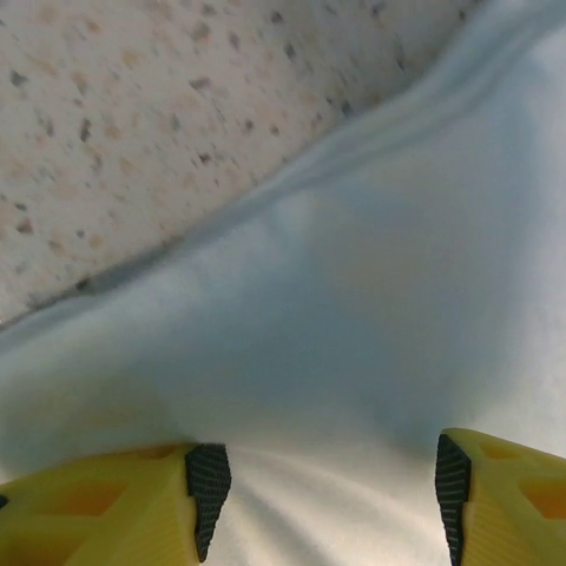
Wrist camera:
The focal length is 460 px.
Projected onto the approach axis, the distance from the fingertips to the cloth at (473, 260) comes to 25 mm.
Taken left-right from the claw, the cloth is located 33 mm to the right.
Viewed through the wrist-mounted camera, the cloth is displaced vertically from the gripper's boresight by 31 mm up.
